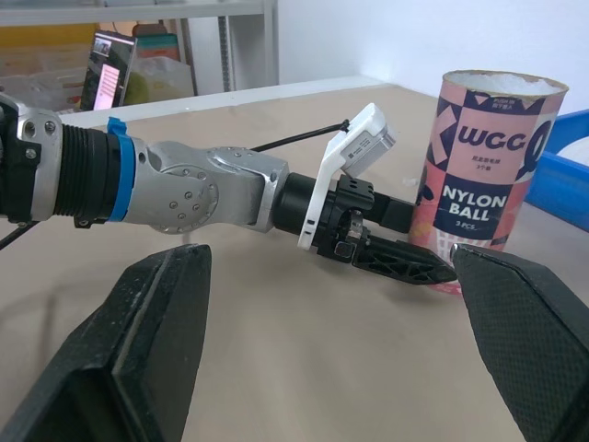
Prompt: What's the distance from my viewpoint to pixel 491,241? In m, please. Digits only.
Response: 0.256

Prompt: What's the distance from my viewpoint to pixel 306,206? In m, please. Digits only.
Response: 0.261

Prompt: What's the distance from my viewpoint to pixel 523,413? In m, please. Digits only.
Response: 0.071

